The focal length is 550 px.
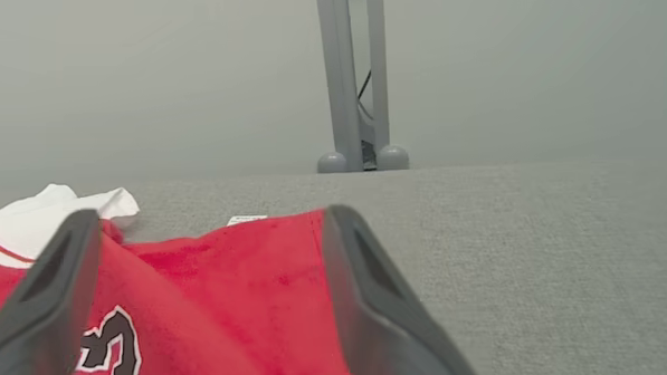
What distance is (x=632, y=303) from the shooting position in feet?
0.97

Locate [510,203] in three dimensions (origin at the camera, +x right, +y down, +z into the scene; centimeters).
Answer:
(11.0, 1.0, 38.9)

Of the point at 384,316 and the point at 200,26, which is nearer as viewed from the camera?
the point at 384,316

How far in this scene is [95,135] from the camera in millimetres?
734

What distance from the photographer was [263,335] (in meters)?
0.27

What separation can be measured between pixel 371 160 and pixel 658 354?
20.48 inches

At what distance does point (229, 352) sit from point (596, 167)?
0.30m

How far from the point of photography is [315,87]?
2.300 feet

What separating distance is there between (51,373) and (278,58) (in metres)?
0.64

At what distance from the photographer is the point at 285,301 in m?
0.29

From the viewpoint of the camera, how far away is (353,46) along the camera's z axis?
2.260 feet

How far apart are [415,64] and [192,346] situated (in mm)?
525

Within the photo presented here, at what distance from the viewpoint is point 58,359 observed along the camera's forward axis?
0.07 metres

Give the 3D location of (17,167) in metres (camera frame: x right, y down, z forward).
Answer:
(-0.482, -0.030, 0.763)

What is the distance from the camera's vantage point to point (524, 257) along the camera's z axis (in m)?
0.33

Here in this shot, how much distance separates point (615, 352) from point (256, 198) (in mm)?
243

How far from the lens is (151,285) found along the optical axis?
0.895 feet

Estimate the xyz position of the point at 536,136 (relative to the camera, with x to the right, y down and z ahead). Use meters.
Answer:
(0.236, -0.062, 0.725)

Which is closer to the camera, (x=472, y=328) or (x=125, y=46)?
(x=472, y=328)

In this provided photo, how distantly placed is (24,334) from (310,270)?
240 mm

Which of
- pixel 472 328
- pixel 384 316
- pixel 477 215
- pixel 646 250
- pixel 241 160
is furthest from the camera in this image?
pixel 241 160

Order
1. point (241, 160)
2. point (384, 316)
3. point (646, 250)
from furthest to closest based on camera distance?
point (241, 160), point (646, 250), point (384, 316)

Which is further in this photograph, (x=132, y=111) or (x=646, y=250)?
(x=132, y=111)
